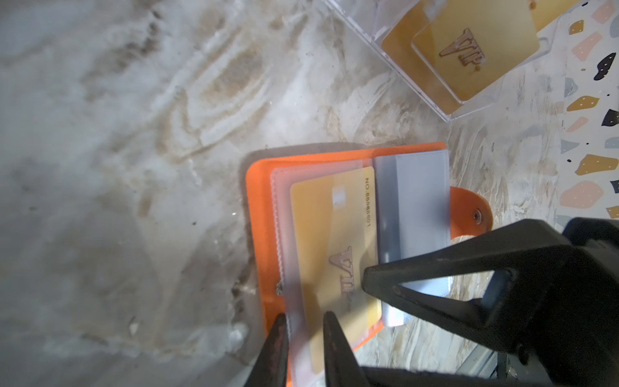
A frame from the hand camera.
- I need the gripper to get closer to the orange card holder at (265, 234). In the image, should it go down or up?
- up
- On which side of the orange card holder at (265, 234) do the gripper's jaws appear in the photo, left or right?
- right
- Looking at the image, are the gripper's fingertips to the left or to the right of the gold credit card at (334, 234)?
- left
